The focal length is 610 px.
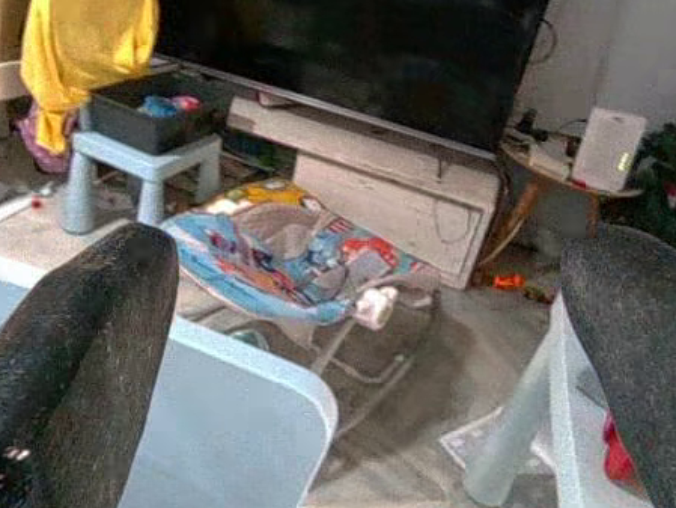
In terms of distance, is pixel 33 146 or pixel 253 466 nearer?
pixel 253 466

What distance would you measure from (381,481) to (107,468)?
43.70 inches

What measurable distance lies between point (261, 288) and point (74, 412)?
3.329ft

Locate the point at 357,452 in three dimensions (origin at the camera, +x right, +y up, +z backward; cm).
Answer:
(3.4, -36.1, -115.0)

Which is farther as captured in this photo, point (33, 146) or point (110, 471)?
point (33, 146)

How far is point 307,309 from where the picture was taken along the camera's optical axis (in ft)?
3.183

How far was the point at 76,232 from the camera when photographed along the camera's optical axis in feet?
5.103

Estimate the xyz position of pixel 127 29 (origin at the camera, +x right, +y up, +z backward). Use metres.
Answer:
(-0.537, 0.570, -1.498)

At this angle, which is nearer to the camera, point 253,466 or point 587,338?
point 587,338

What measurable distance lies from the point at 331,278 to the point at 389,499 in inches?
18.12

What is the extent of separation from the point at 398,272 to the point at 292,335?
38.4 cm

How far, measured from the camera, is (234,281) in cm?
96.1

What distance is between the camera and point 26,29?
4.208 feet

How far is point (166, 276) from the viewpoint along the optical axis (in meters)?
0.095

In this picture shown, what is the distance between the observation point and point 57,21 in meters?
1.296

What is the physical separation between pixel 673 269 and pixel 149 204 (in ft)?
4.705

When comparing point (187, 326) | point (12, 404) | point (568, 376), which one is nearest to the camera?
point (12, 404)

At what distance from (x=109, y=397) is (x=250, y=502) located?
1.250 ft

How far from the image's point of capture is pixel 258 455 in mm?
409

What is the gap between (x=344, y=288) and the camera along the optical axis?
1329 mm

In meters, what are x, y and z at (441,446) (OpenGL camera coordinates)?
(0.198, -0.369, -1.217)

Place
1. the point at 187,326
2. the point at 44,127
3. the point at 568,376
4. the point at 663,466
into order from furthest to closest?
the point at 44,127 > the point at 568,376 > the point at 187,326 > the point at 663,466

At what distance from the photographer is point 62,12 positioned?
129.9 centimetres
